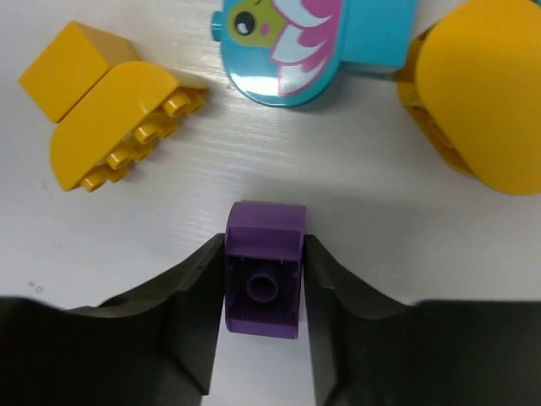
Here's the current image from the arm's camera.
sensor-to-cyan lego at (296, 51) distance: 4.0 in.
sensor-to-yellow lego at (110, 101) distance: 4.5 in.
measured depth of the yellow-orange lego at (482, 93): 3.8 in.
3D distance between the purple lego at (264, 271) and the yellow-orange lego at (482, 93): 3.8 in.
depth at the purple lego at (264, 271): 5.2 in.
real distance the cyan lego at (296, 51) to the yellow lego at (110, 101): 2.6 in.
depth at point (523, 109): 3.8 in.
